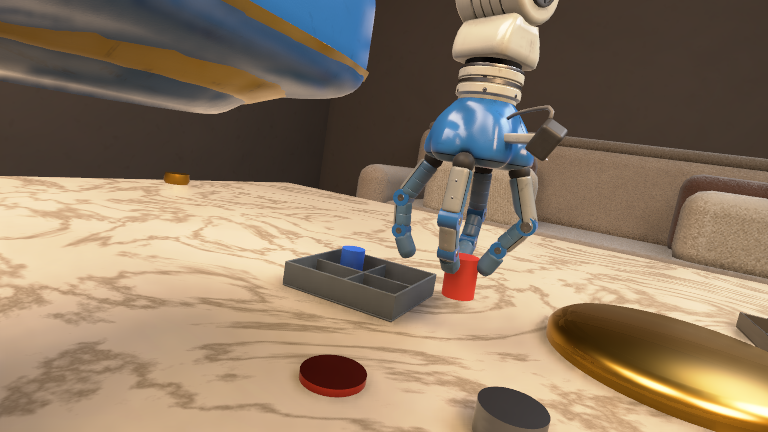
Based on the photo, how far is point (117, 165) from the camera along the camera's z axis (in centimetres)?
224.4

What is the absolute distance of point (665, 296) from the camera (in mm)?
790

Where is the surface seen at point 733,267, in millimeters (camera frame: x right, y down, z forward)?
(1503, 221, 1834)

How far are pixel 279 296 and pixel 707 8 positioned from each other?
3224 millimetres

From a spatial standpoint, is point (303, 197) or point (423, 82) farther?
point (423, 82)

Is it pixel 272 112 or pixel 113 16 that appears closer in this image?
pixel 113 16

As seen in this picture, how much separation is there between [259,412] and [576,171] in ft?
9.055

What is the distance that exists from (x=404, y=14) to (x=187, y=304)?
3483 millimetres

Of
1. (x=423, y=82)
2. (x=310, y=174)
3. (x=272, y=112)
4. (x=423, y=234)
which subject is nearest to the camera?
(x=423, y=234)

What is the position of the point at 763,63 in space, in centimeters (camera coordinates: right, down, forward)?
(219.3, -88.1, 246.5)

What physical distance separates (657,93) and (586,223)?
945 mm

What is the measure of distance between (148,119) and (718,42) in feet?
10.957

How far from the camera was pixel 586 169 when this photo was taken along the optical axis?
2.655 metres

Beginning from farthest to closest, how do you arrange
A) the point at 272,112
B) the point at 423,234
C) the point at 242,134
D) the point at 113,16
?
1. the point at 272,112
2. the point at 242,134
3. the point at 423,234
4. the point at 113,16

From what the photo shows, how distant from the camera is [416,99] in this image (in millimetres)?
3429

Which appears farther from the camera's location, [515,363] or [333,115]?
[333,115]

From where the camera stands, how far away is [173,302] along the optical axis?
0.421m

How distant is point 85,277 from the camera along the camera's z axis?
1.471 ft

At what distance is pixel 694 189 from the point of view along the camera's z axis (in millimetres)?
2202

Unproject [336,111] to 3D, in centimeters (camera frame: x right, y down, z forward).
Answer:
(-42.0, -92.4, 377.1)

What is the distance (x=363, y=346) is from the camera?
391 mm

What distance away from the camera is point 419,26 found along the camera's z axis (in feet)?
11.102

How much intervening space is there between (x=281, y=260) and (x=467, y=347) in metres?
0.316
